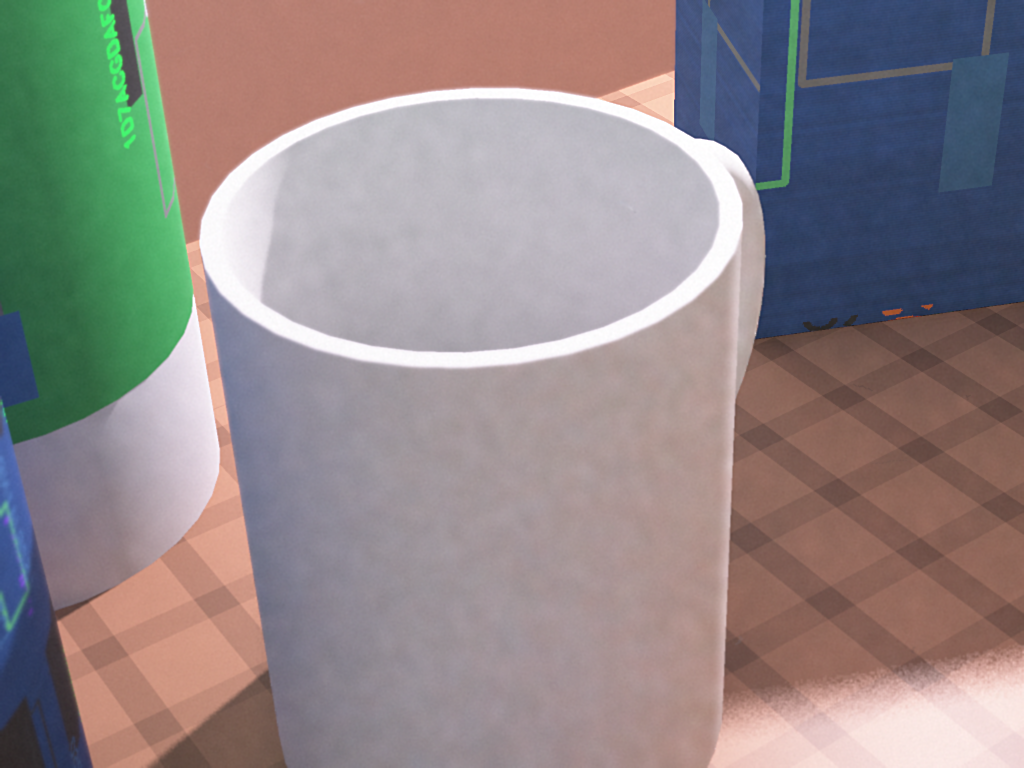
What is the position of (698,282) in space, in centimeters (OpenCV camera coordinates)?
(2.5, -1.4, 24.8)

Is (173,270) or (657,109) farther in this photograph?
(657,109)

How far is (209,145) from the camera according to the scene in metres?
2.368

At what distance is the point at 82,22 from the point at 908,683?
18.2 cm

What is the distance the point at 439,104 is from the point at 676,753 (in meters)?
0.112

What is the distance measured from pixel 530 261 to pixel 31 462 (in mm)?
97

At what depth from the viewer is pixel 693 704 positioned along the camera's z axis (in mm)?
293

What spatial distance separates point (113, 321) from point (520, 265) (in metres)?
0.075

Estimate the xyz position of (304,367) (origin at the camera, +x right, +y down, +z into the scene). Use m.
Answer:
(-0.027, -0.002, 0.242)

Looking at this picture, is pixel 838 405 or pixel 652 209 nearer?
pixel 652 209

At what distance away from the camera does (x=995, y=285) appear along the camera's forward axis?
1.363 feet

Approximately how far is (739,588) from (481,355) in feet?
0.416

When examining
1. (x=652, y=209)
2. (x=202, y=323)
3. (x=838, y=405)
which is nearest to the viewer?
(x=652, y=209)

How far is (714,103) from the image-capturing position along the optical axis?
412 millimetres

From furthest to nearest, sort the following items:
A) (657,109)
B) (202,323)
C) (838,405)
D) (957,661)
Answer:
(657,109) > (202,323) > (838,405) > (957,661)

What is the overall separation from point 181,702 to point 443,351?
3.09 inches

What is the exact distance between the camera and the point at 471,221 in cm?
30.9

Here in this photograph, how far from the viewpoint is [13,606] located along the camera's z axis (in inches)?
9.63

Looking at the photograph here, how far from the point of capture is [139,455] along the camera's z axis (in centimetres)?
34.5

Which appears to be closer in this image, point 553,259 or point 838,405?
point 553,259

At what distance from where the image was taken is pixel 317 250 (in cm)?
29.8

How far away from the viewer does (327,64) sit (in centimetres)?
254.9

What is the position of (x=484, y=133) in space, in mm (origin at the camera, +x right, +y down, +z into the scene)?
(-4, -41, 299)
